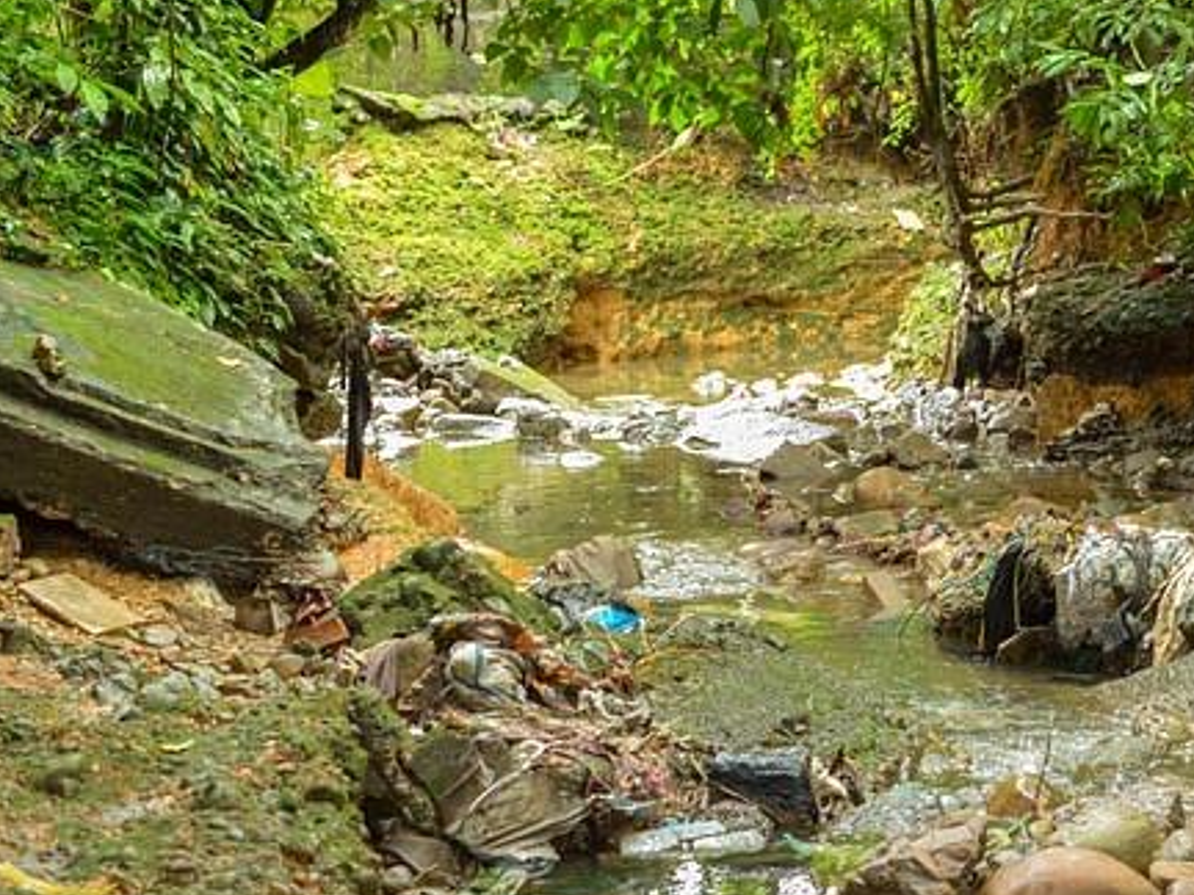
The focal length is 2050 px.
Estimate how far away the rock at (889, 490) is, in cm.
915.6
